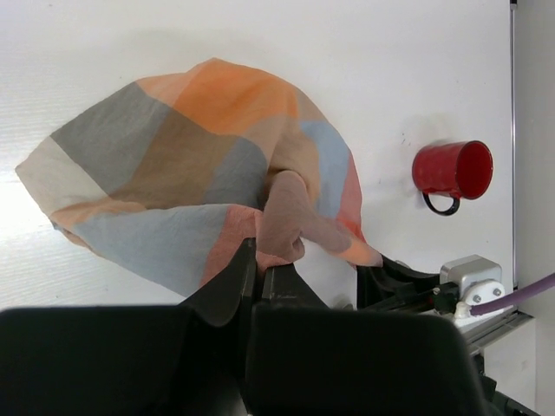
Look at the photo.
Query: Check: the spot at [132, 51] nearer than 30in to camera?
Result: Yep
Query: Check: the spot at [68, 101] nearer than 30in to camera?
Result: Yep
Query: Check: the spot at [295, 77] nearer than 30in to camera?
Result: Yep
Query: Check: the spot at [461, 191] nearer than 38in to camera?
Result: Yep
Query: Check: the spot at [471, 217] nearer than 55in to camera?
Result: Yep
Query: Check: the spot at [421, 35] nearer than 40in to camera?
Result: Yep
